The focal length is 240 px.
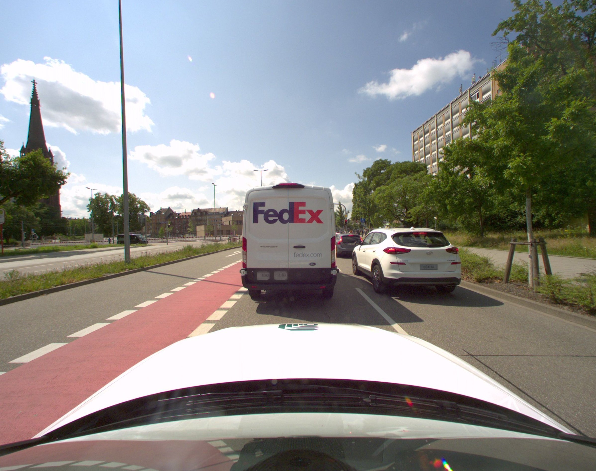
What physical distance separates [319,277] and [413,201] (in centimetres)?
2843

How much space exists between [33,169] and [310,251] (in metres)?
31.5

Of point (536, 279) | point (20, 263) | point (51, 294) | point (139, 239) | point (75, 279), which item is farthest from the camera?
point (139, 239)

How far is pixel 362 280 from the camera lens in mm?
7719

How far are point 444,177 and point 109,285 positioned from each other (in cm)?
1981

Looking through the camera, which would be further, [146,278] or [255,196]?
[146,278]

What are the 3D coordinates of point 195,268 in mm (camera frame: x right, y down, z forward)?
(-4449, 1428, 10428)

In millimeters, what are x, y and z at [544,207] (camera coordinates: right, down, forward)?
(14826, -1662, 14658)

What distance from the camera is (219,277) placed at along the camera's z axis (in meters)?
8.27

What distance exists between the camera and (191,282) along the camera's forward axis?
7.57 m

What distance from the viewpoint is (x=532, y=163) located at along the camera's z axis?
5.50 m

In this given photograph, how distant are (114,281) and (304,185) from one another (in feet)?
23.7

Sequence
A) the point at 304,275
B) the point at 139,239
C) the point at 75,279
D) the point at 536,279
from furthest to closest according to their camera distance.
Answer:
the point at 139,239 → the point at 75,279 → the point at 536,279 → the point at 304,275

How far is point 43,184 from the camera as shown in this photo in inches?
908

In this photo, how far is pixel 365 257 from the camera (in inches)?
285

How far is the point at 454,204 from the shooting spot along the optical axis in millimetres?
16234

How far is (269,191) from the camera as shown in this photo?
502cm

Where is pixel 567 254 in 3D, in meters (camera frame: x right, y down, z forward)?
(11.46, 0.79, 10.42)

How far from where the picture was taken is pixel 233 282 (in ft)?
24.6

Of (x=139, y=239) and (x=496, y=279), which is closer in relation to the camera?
(x=496, y=279)

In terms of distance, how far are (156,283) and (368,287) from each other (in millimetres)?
6451

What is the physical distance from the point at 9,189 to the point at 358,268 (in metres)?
30.4

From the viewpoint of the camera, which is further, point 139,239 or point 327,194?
point 139,239
